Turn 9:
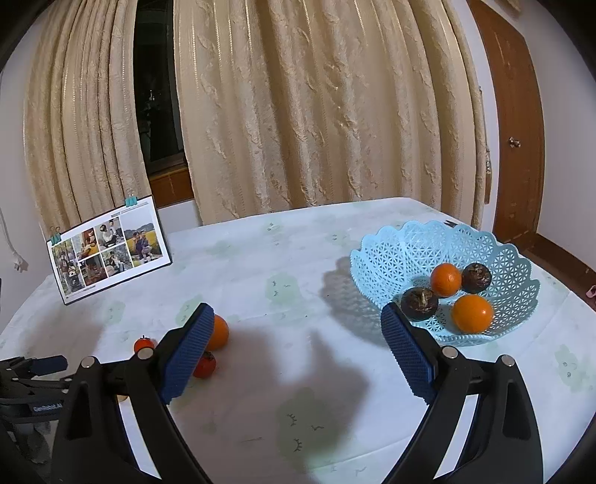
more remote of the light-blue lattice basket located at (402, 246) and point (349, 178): Point (349, 178).
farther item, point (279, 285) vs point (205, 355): Point (279, 285).
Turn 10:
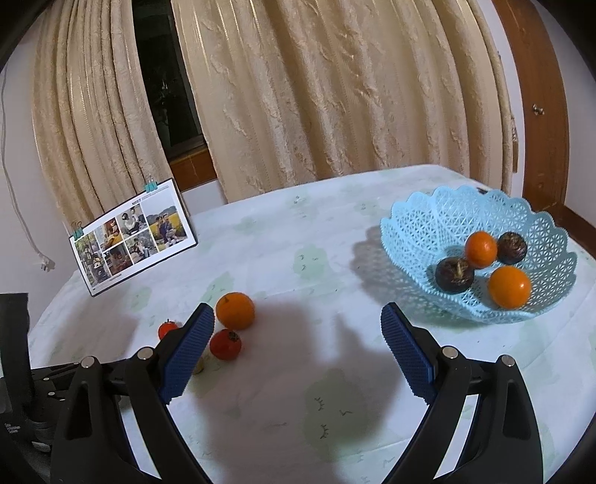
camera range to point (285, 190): 48.5 centimeters.
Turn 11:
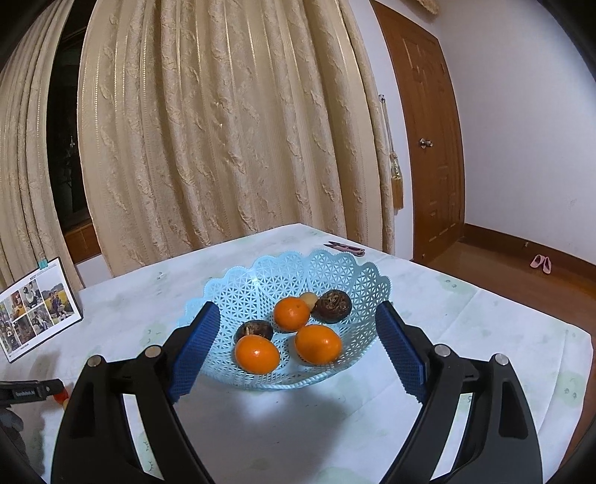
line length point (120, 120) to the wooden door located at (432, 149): 182.3 centimeters.
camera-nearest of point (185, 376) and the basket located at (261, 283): Point (185, 376).
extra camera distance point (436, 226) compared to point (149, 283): 117.1 centimeters.
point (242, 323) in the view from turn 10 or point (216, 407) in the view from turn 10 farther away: Point (242, 323) in the view from turn 10.
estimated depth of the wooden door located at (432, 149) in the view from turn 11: 137.1 centimeters.
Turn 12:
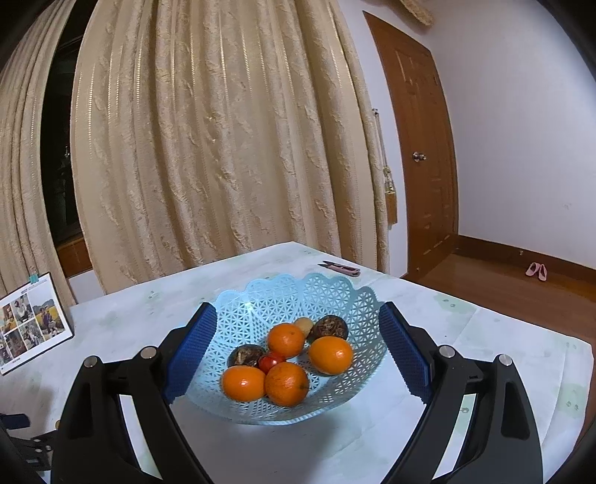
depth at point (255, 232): 84.9 centimeters.
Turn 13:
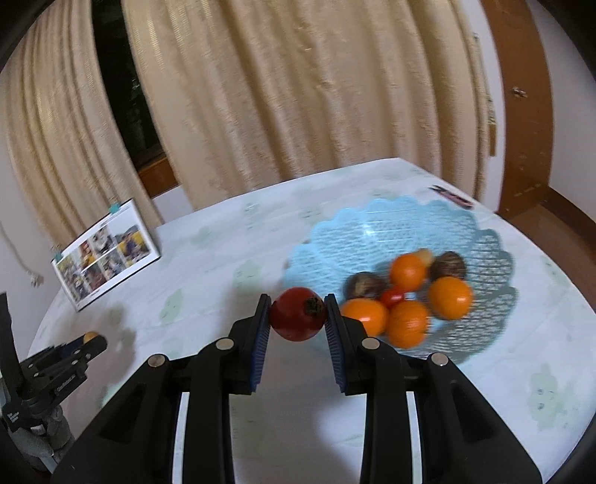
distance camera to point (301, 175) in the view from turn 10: 75.2 centimeters.
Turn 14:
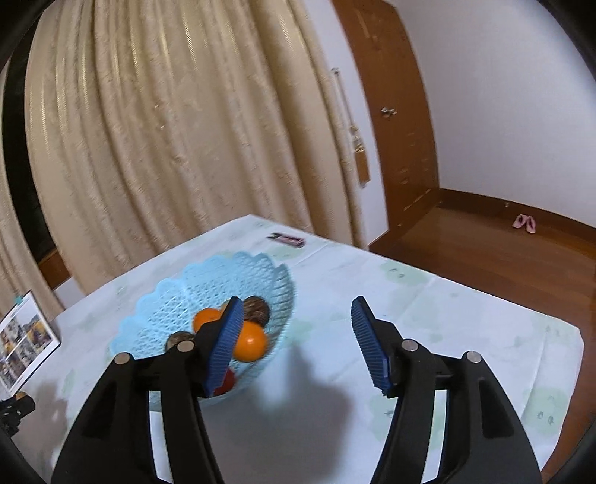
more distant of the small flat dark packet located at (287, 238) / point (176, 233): Point (176, 233).
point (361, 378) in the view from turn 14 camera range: 15.2 centimeters.
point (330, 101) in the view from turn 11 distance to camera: 81.5 centimeters.
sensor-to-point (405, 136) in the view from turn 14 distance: 143.9 centimeters.
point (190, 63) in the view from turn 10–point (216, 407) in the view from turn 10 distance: 76.6 centimeters.
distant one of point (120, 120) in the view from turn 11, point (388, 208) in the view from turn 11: Point (388, 208) in the view from turn 11.
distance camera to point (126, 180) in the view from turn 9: 55.7 centimeters.
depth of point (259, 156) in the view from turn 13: 71.5 centimeters.
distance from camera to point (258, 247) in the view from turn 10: 34.8 centimeters.
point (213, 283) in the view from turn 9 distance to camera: 32.5 centimeters.
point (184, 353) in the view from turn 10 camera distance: 7.6 centimeters.
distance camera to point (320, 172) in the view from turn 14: 87.9 centimeters.
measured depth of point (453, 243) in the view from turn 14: 143.3 centimeters.
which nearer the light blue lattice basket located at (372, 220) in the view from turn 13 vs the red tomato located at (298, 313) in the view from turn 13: The red tomato.
